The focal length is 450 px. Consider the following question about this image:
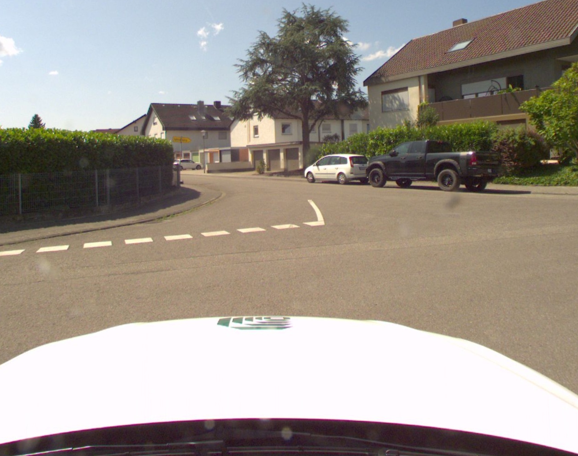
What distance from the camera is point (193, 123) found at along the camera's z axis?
68789 mm

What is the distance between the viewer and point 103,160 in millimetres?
13380

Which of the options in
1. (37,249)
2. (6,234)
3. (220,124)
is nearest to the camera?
(37,249)

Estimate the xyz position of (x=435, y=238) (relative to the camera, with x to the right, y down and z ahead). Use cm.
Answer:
(238, 13, 782)

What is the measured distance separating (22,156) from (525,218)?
12076mm

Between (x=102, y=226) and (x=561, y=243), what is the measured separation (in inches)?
373

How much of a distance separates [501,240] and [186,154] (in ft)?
191

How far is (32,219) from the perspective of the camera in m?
11.3

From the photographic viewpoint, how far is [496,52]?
2495 centimetres

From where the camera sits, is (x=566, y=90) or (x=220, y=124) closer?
(x=566, y=90)

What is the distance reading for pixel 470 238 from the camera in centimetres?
777

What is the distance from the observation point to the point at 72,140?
12129 millimetres

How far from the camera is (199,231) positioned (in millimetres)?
9187

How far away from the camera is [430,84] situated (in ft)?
97.5

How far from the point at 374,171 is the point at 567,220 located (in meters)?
11.5

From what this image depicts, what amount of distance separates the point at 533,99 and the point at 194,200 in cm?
1534

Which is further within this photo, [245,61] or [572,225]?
[245,61]

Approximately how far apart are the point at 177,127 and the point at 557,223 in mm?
62948

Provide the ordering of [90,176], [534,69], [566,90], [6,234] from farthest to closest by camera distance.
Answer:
[534,69] → [566,90] → [90,176] → [6,234]

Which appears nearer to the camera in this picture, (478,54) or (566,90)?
(566,90)

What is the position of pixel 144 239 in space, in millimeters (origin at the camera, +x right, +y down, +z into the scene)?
(-2769, 217, 8466)

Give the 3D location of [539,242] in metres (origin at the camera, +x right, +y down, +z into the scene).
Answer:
(3.71, 0.16, 7.24)

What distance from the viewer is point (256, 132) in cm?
5675
